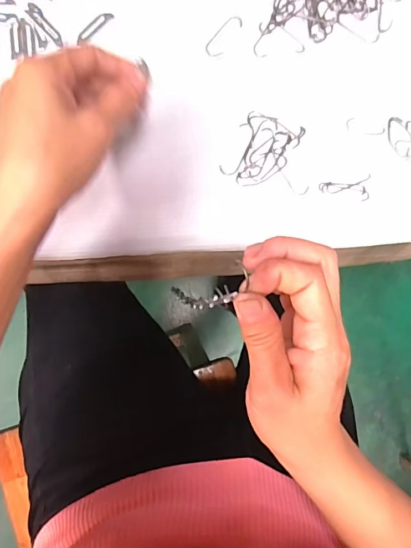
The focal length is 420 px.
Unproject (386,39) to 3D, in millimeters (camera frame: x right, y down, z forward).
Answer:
(164, -213, 377)

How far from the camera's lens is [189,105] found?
350mm

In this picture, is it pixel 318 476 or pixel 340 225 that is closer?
pixel 318 476

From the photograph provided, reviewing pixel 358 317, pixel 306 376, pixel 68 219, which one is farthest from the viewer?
pixel 358 317

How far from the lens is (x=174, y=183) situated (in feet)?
1.13

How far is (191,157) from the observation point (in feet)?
1.14

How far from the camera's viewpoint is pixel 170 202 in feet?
1.12

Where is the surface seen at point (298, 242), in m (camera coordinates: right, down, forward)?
(0.050, -0.017, 0.222)

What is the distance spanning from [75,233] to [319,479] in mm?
244

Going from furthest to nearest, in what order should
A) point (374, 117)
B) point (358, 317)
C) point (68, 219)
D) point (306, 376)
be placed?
point (358, 317)
point (374, 117)
point (68, 219)
point (306, 376)

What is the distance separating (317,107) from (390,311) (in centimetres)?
94.4

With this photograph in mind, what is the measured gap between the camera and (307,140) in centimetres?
36.1

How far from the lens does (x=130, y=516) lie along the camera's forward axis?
0.973 feet

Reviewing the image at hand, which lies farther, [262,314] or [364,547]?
[364,547]

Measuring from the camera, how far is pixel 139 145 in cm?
34.1

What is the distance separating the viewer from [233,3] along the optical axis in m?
0.36

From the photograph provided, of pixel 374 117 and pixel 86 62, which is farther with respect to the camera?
pixel 374 117

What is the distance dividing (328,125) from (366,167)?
0.05 metres

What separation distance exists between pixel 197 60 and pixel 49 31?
4.82 inches

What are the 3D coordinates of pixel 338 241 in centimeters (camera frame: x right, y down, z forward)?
(11.7, -2.9, 36.6)

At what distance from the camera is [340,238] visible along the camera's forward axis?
0.36 metres

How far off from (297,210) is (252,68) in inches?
5.14

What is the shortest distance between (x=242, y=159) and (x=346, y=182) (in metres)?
0.09
